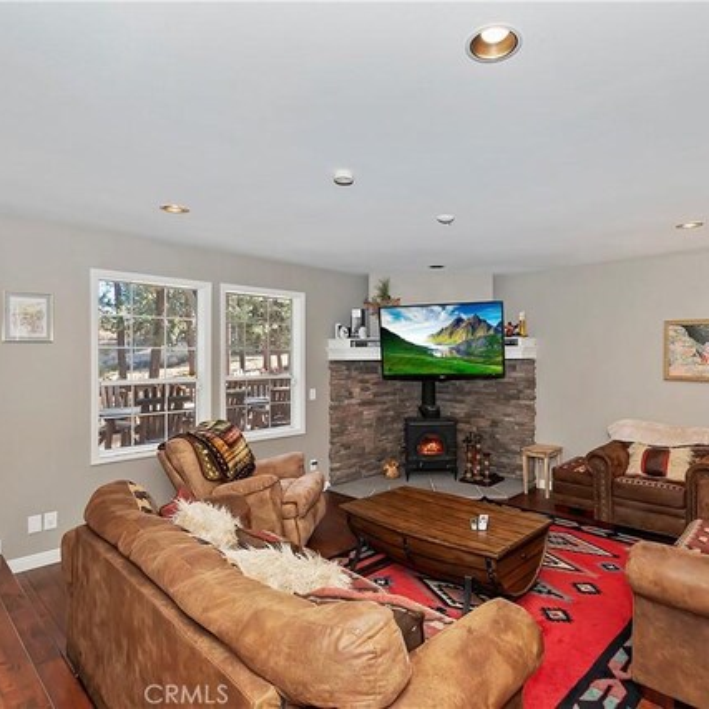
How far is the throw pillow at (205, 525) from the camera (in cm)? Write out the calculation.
Endpoints: (176, 506), (238, 538)
Real size ≈ 28.9 cm
Size in the image = sqrt((238 - 176)^2 + (538 - 506)^2) = 70 px
Focal length ≈ 510 px
Distance from the camera = focal length * real size / size in the image = 510 * 28.9 / 70 = 210.6 cm
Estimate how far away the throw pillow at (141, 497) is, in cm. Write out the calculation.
Endpoints: (132, 480), (150, 514)
Real size ≈ 17.6 cm
Size in the image = sqrt((150 - 132)^2 + (514 - 480)^2) = 38 px
Distance from the camera = focal length * real size / size in the image = 510 * 17.6 / 38 = 236.2 cm
